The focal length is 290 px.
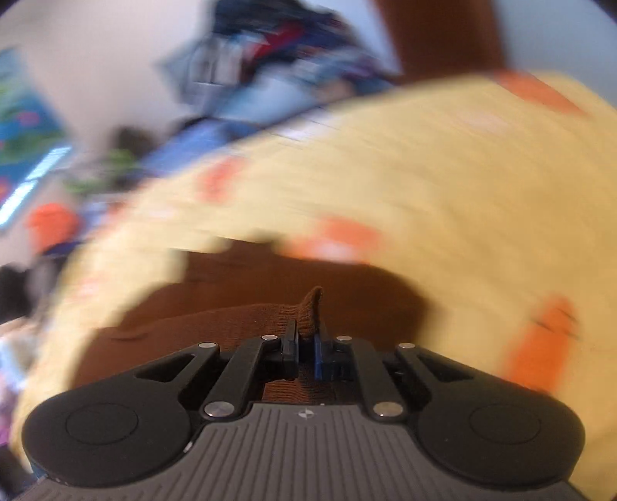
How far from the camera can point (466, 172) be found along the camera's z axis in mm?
263

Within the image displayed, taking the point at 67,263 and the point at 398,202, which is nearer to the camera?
the point at 398,202

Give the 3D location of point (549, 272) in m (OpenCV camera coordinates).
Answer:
(0.190, 0.011, 0.164)

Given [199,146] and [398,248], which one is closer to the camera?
[398,248]

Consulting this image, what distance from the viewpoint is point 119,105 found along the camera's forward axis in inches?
80.77

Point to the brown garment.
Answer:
[308,308]

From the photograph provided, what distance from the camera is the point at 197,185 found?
545 millimetres

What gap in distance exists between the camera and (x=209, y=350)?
0.280 feet

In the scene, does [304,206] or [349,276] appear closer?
[349,276]

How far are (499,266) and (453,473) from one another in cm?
20.2

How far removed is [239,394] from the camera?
0.202ft

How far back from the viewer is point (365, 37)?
1601mm

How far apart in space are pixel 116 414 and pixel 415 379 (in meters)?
0.076

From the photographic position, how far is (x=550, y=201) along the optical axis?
0.637ft

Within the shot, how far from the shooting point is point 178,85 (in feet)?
6.439

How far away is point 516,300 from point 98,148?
118.64 inches

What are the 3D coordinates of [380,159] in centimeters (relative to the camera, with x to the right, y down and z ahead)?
(9.4, -12.5, 33.9)

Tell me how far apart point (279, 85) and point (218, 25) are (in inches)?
22.80
